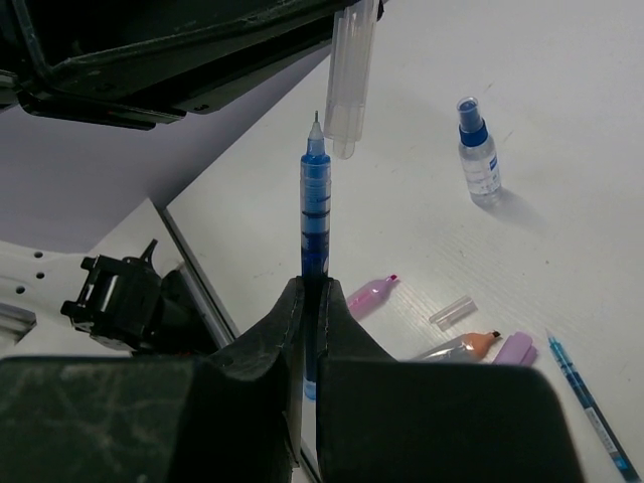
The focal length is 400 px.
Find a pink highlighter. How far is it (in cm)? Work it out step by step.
Position in the image: (374, 292)
Endpoints: (365, 283), (381, 305)
Span in pixels = √((381 − 365)² + (305 − 283)²) = 27 px
True span ≈ 2.7 cm
Distance = focal length × true span ÷ span in pixels = 400 × 2.7 ÷ 27 = 40.0 cm
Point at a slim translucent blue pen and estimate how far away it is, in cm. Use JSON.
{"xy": [316, 161], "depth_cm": 11.9}
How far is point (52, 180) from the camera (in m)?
0.590
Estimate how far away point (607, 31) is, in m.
0.458
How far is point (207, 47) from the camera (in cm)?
9.9
